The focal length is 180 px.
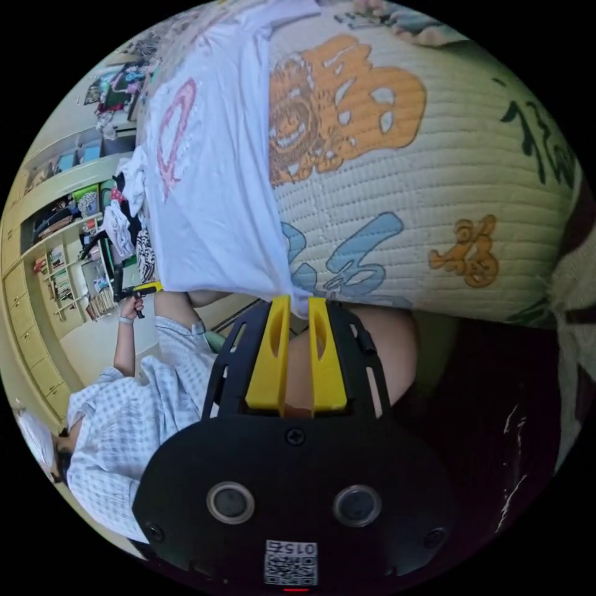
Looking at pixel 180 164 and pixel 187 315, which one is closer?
pixel 180 164

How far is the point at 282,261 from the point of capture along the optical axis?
0.637ft

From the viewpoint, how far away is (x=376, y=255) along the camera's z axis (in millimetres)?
136

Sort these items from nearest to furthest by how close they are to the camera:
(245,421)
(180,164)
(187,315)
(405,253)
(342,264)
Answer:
(245,421), (405,253), (342,264), (180,164), (187,315)

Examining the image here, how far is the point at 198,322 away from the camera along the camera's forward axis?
56.4 centimetres

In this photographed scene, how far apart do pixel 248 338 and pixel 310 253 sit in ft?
0.378

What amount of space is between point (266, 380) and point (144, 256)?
3.089 ft

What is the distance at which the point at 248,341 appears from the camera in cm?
8.5

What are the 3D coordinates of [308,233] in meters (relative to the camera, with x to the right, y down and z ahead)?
(0.013, -0.068, 0.160)

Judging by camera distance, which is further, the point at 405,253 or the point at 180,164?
the point at 180,164

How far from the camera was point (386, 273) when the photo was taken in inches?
5.56

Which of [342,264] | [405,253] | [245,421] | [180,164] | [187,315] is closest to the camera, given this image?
[245,421]

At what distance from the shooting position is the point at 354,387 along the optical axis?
0.064m

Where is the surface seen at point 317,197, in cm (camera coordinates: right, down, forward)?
(1.9, -9.4, 13.8)

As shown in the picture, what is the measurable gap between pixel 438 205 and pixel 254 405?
0.532ft

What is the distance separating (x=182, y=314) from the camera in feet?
1.778

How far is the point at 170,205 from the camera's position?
0.273 meters

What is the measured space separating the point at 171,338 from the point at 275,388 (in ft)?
1.856

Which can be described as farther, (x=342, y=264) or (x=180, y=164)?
(x=180, y=164)

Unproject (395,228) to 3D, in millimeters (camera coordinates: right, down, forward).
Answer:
(77, -58, 116)

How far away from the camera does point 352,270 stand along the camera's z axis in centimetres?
15.7

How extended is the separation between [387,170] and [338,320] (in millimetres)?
116

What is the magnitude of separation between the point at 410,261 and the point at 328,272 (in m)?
0.078
